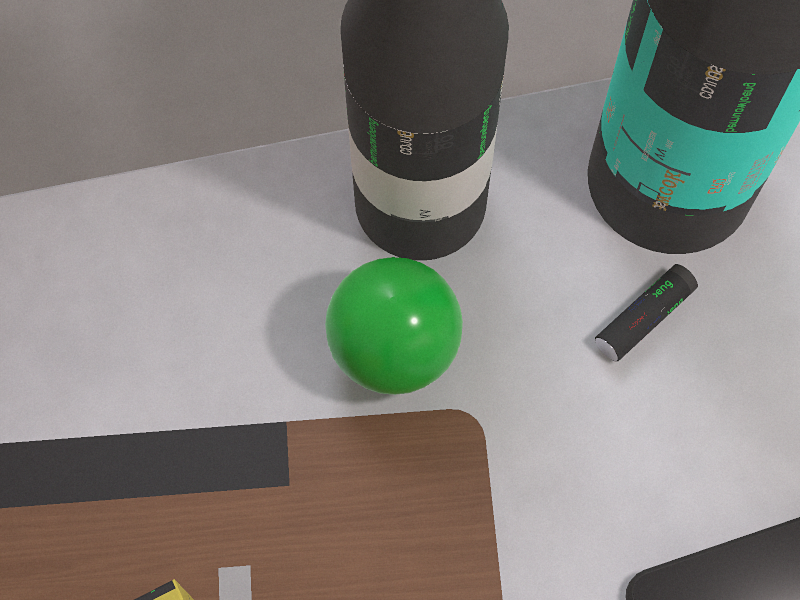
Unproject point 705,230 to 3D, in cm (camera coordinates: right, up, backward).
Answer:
(13.1, 3.0, -55.7)

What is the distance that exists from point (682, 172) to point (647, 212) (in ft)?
0.140

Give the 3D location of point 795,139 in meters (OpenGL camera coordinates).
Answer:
(0.183, 0.074, -0.599)

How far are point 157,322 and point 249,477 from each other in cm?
8.2

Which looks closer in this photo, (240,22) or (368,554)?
(368,554)

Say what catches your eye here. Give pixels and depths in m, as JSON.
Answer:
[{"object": "battery", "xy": [646, 312], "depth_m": 0.552}]

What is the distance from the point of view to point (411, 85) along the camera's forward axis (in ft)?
1.459

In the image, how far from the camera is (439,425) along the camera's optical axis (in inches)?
21.58

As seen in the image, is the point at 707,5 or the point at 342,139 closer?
the point at 707,5

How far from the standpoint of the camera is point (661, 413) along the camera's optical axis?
1.806ft

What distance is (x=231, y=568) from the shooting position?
0.526 meters

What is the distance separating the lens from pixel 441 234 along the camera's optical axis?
555mm

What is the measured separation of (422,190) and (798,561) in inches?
8.32

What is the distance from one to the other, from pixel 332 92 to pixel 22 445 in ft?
1.596

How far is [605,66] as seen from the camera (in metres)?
1.021

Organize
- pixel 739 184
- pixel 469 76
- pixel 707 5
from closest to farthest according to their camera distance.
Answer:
pixel 707 5
pixel 469 76
pixel 739 184

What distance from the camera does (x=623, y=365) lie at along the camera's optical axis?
0.559 metres

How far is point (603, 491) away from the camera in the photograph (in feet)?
1.765
